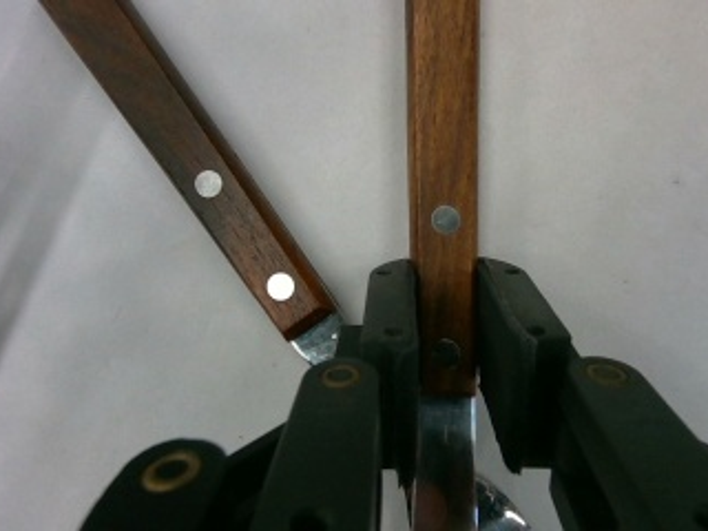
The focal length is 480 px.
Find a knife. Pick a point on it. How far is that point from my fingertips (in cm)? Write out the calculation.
Where the fingertips would meet: at (445, 298), depth ≈ 11.4 cm
Knife: at (102, 27), depth ≈ 10.3 cm
Ahead = object depth - fingertip depth = 10.3 - 11.4 = -1.1 cm
Right of the fingertips ≈ -7.5 cm
Down from the fingertips ≈ -5.9 cm
Distance = sqrt(ahead^2 + right^2 + down^2) = sqrt((-1.1)^2 + (-7.5)^2 + (-5.9)^2) = 9.6 cm
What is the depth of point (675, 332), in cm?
11.0
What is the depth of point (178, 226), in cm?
11.2
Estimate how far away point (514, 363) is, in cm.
7.0
